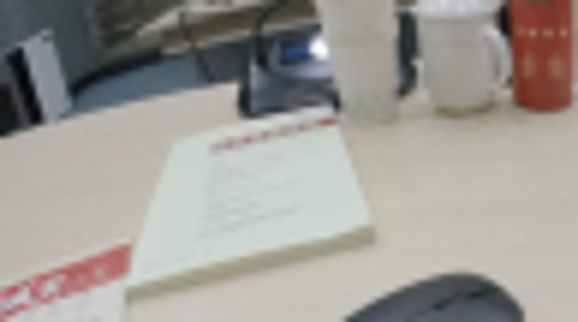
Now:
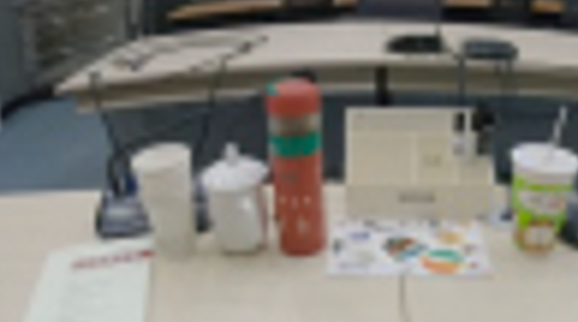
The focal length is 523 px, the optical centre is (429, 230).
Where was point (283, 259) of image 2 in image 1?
[527, 114]
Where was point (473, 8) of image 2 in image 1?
out of view
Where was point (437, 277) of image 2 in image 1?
out of view
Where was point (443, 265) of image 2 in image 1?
out of view
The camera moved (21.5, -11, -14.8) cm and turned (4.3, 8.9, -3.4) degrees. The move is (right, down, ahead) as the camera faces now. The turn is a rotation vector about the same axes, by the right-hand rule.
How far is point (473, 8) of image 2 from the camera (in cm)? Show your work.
Match in image 1: out of view, so can't triangulate
Depth ≈ 374.8 cm
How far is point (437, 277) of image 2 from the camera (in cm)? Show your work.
Match in image 1: out of view, so can't triangulate
Depth ≈ 65.4 cm
